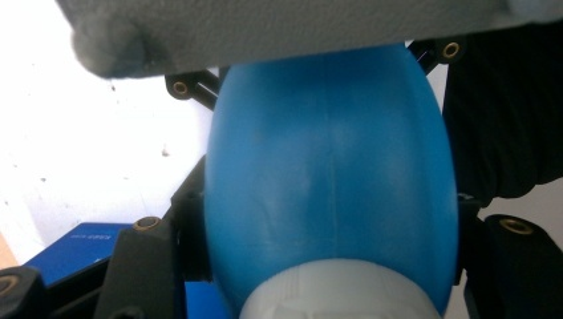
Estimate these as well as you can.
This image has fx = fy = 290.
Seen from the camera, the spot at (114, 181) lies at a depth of 30.8 cm.
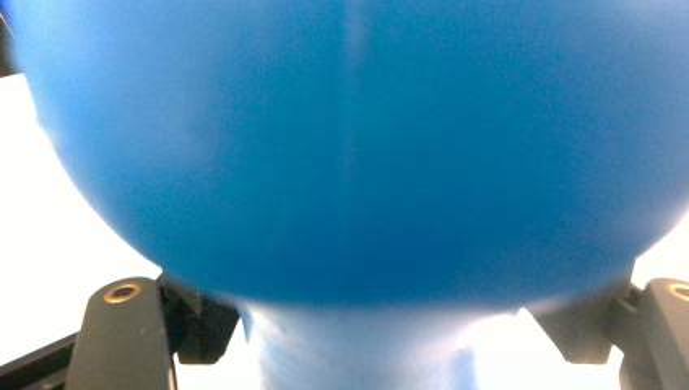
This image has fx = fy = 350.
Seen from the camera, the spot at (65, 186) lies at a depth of 24.8 cm.
